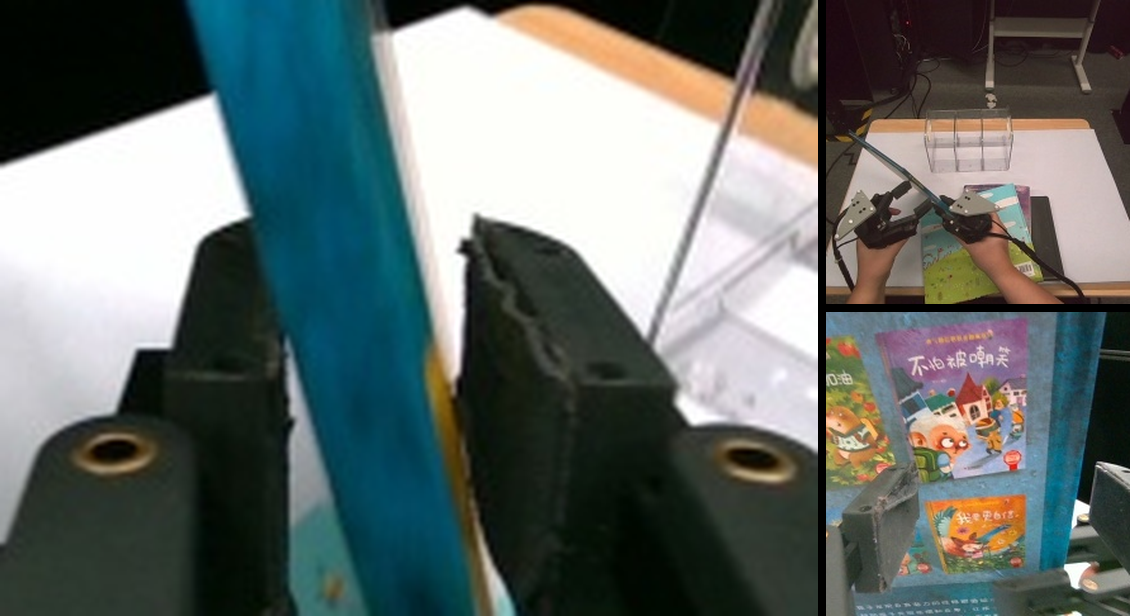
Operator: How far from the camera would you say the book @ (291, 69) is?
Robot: 6.5 cm
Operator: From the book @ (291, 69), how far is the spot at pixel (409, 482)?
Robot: 3.3 cm
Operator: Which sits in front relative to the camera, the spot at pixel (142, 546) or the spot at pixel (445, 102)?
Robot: the spot at pixel (142, 546)
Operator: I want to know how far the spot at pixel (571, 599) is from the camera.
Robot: 8.6 cm
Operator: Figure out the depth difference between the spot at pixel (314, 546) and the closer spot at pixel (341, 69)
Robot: 19.9 cm
